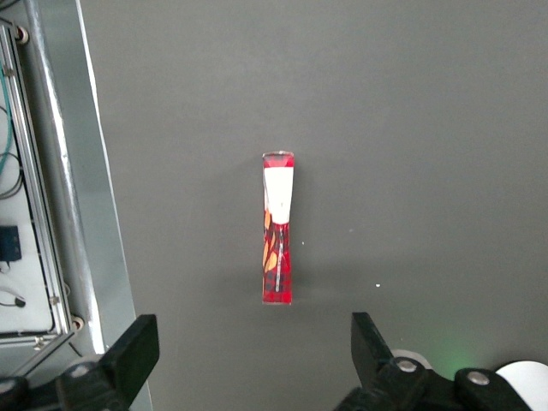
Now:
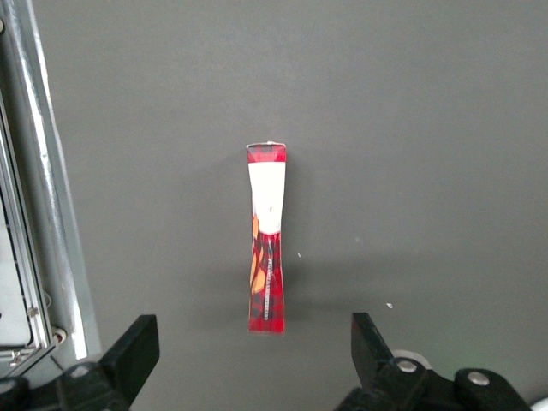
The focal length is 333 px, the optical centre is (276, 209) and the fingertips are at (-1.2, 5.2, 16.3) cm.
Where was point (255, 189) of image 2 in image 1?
[269, 189]
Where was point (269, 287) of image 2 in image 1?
[280, 266]
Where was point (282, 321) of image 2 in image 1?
[290, 295]
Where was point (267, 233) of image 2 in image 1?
[279, 223]
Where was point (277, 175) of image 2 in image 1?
[287, 177]
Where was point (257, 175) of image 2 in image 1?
[270, 177]
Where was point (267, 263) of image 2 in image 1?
[278, 247]
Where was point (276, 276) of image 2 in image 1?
[285, 257]
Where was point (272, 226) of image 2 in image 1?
[283, 218]
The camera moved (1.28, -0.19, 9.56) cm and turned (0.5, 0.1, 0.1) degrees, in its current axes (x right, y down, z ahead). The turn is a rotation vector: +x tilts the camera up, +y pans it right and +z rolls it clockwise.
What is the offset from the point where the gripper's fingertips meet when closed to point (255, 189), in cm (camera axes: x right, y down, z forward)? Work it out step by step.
Match in image 1: (269, 189)
Lens distortion: small, but the parallax is too slight for a reliable depth
Depth ≈ 35.3 cm
Right of the camera = (x - centre x) × depth / focal length = (255 - 276) × 35.3 / 333 = -2.2 cm
Down from the camera = (y - centre y) × depth / focal length = (189 - 209) × 35.3 / 333 = -2.1 cm
From the fingertips = (right, down, depth) - fingertips = (-2.2, -2.1, 35.3) - (-1.2, 5.2, 16.3) = (-1.0, -7.3, 19.0) cm
Between the fingers? no
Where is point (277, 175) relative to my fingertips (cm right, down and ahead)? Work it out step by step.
Match in image 1: (287, 177)
Lens distortion: small
Without the rotation = (287, 177) rotated by (-0.5, -0.1, -0.1) degrees = (286, 180)
Shift in x = 286 - 277 = 9 px, too small to triangulate
Depth ≈ 34.7 cm
Right of the camera = (x - centre x) × depth / focal length = (277 - 276) × 34.7 / 333 = 0.1 cm
Down from the camera = (y - centre y) × depth / focal length = (175 - 209) × 34.7 / 333 = -3.5 cm
From the fingertips = (right, down, depth) - fingertips = (0.1, -3.5, 34.7) - (-1.2, 5.2, 16.3) = (1.3, -8.7, 18.4) cm
Between the fingers? no
